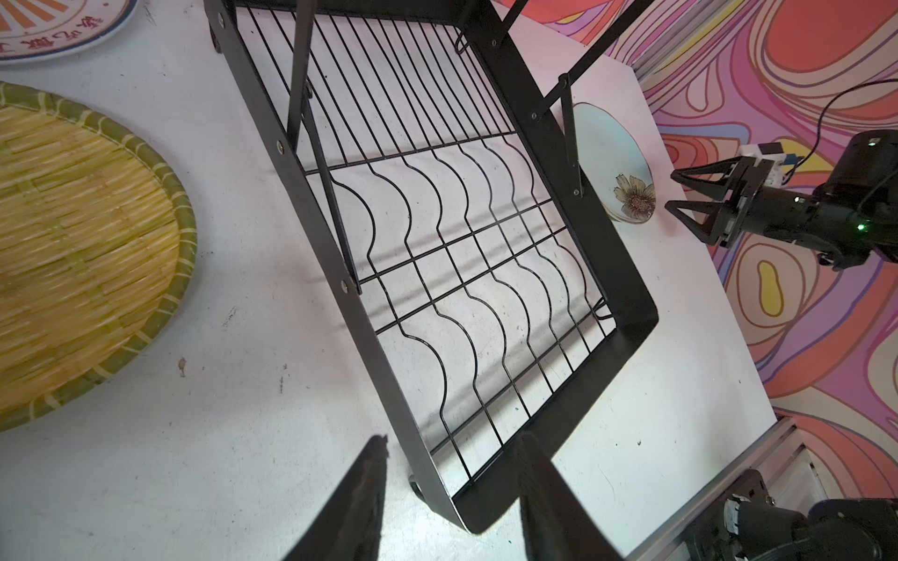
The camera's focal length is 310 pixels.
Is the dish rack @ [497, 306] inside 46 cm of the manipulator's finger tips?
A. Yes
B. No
A. Yes
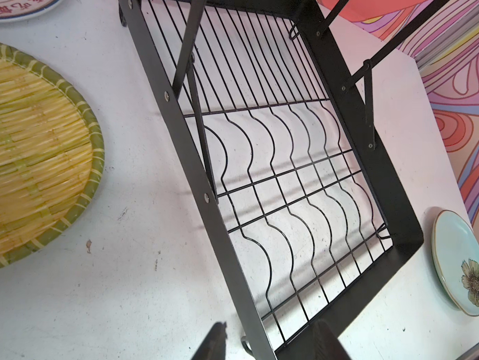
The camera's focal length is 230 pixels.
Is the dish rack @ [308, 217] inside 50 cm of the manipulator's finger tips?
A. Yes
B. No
A. Yes
